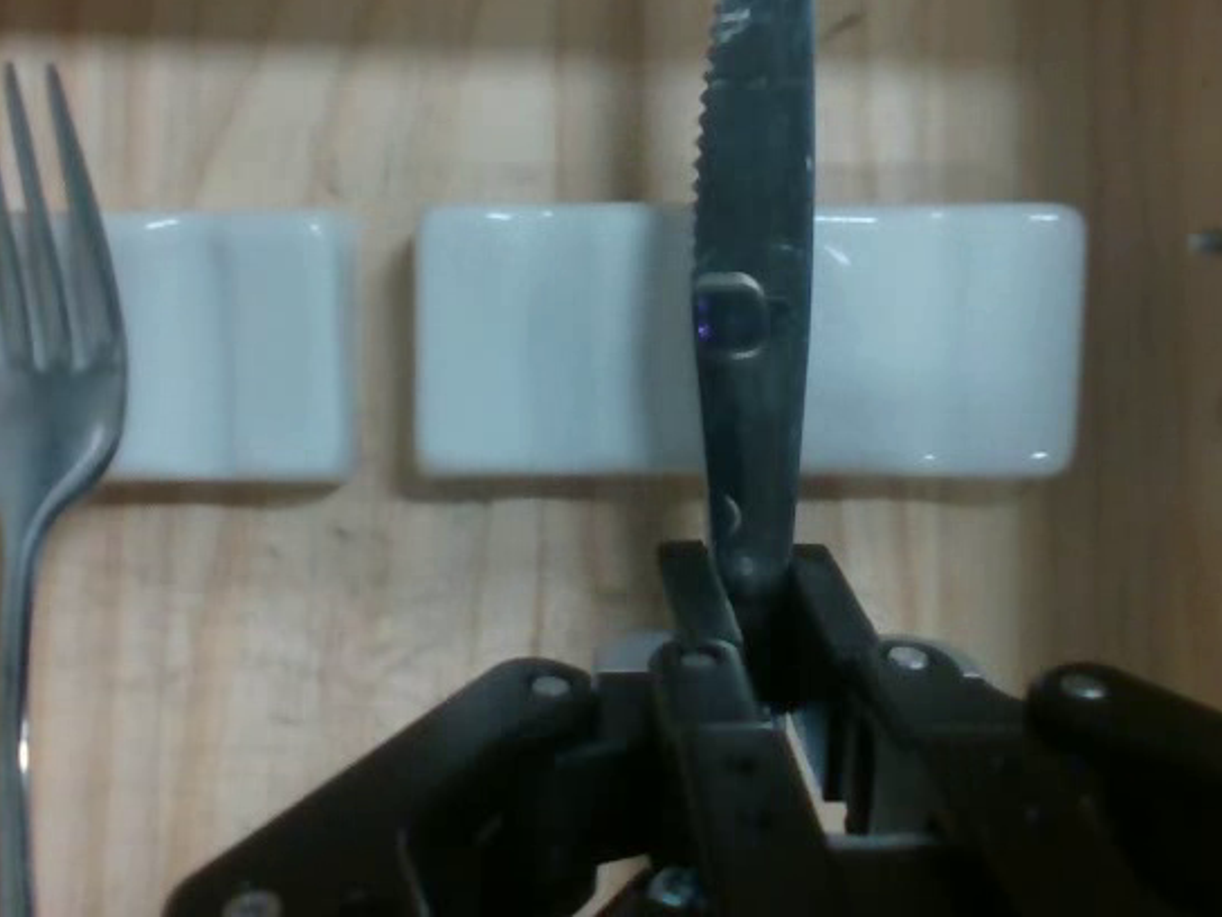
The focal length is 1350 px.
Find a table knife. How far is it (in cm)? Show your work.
Position in the image: (755, 268)
Edge pixels: (694, 225), (813, 229)
Apparent size = sqrt((813 - 694)^2 + (229 - 225)^2) = 119 px
Real size: about 1.5 cm
Depth = focal length * real size / apparent size = 1350 * 1.5 / 119 = 17.0 cm
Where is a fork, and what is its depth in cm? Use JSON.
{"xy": [21, 380], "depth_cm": 21.4}
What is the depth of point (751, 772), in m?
0.111
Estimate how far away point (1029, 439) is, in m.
0.219
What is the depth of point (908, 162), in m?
0.234
